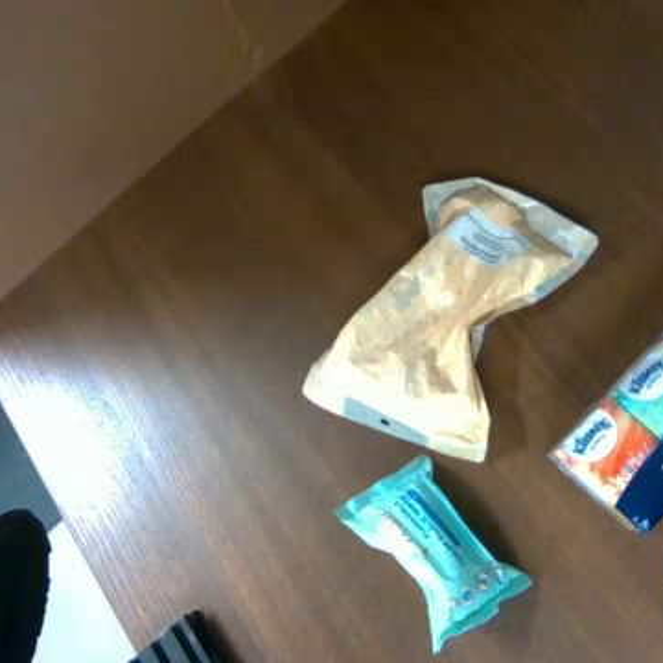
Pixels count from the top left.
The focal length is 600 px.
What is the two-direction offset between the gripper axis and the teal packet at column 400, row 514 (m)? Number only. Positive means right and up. (+0.013, -0.219)
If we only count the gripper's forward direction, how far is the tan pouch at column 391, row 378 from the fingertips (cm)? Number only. 31.2
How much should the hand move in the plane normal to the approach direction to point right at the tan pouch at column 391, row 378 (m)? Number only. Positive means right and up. (+0.007, -0.152)
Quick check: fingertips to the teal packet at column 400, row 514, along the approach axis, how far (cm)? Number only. 24.1
